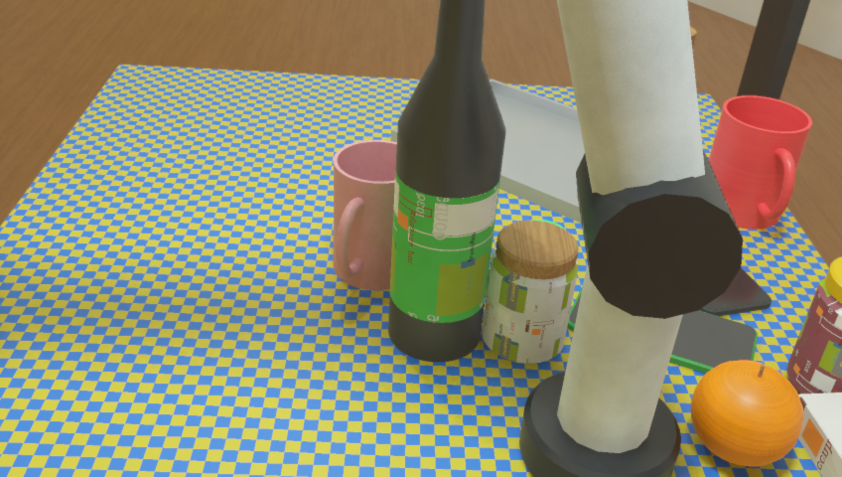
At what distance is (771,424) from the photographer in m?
0.562

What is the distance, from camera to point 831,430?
596 mm

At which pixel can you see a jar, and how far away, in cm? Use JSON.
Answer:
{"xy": [530, 291], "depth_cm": 63.2}

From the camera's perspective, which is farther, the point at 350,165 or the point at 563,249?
the point at 350,165

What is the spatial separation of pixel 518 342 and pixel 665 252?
0.223 m

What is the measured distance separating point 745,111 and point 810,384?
335 millimetres

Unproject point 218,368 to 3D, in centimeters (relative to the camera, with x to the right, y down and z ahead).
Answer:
(-15.4, 9.9, 65.4)

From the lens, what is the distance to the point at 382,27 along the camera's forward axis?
3214 millimetres

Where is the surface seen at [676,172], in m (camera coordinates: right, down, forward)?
(0.133, -0.034, 0.447)

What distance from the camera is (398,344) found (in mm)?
682

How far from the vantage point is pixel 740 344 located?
70.1 centimetres

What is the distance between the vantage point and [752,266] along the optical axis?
81.0cm

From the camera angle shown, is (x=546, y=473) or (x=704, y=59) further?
(x=704, y=59)

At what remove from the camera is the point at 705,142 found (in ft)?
3.358

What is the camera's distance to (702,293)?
0.468 meters

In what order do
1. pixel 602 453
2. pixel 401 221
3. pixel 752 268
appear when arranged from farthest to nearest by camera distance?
pixel 752 268 → pixel 401 221 → pixel 602 453

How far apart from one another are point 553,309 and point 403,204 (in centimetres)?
14.0

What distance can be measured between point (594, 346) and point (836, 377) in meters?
0.232
